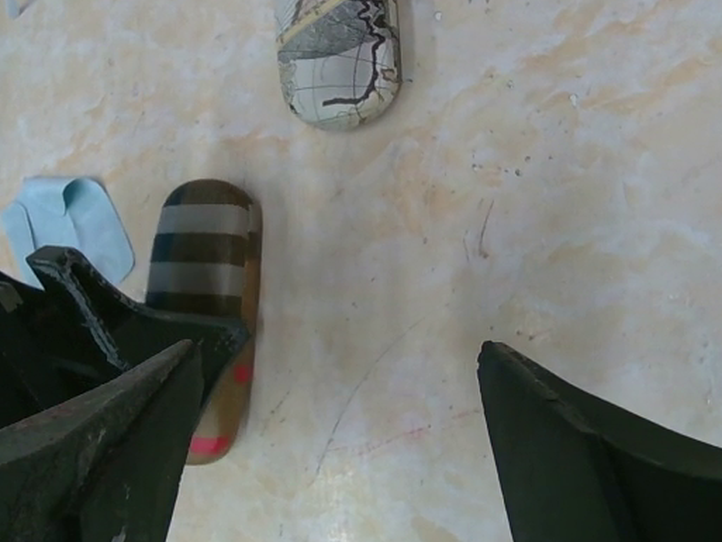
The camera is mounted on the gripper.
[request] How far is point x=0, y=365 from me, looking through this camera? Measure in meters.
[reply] Estimated at 0.204 m.
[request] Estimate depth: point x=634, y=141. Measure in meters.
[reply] It's 0.234 m away.
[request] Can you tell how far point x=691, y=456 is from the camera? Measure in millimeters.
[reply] It's about 72 mm away.
